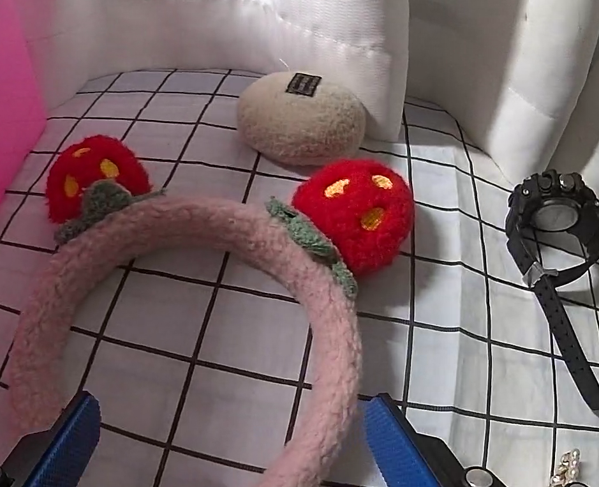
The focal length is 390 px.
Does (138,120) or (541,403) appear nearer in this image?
(541,403)

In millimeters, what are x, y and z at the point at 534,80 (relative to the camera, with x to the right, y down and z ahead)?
(144, -100, 189)

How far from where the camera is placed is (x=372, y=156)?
0.25m

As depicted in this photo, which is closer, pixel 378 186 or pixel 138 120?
pixel 378 186

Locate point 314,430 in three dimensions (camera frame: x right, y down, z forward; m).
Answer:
(0.007, 0.064, 0.126)

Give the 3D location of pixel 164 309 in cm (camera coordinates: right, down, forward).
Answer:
(-6.3, 3.0, 17.2)

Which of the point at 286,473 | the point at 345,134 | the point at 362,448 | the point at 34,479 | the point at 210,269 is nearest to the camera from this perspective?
the point at 34,479

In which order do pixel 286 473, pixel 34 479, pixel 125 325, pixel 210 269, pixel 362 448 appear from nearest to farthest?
pixel 34 479
pixel 286 473
pixel 362 448
pixel 125 325
pixel 210 269

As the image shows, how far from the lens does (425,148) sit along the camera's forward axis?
0.842 feet

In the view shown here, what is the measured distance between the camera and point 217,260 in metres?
0.19

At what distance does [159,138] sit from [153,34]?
4.51 inches

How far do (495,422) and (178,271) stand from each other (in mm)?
172

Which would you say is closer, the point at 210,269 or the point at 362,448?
the point at 362,448

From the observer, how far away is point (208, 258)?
0.19 metres

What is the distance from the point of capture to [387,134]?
25.0cm

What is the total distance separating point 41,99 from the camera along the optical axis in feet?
0.76

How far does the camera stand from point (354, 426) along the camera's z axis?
0.491 feet

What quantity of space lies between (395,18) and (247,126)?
0.350 feet

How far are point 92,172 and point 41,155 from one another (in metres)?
0.10

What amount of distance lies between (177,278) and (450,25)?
0.845ft

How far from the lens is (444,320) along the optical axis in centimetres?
18.3

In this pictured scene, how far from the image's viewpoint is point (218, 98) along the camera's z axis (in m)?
0.27
